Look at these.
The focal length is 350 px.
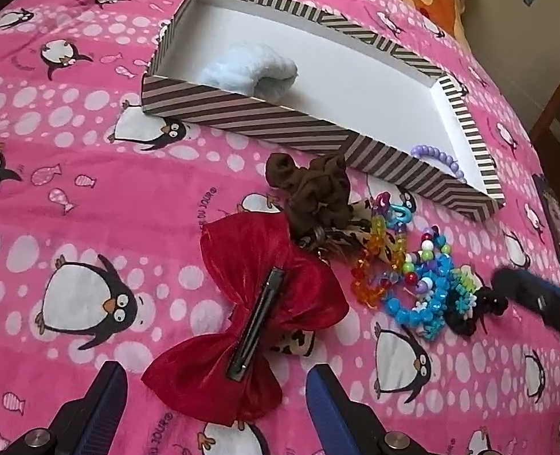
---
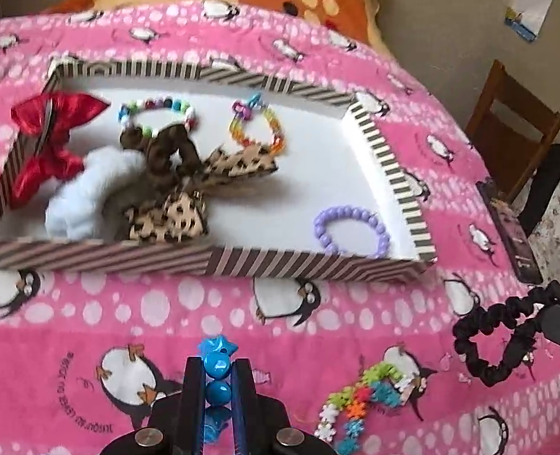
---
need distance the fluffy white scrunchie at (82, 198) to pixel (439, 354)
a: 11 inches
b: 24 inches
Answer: a: 11 inches
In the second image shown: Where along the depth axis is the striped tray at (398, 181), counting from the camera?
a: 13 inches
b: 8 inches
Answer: a: 13 inches
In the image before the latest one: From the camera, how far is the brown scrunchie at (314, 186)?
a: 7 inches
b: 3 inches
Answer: a: 7 inches
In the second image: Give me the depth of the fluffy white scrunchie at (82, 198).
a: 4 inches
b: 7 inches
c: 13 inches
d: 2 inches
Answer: b: 7 inches
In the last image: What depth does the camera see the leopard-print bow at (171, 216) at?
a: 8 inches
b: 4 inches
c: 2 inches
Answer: a: 8 inches
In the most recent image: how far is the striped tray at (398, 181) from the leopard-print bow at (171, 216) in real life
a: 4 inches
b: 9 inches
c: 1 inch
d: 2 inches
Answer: b: 9 inches
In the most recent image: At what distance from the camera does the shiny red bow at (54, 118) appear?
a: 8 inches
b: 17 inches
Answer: a: 8 inches
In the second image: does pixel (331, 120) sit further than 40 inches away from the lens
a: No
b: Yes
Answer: a: No
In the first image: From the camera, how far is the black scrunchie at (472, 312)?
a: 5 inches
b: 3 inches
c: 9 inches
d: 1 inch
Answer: c: 9 inches
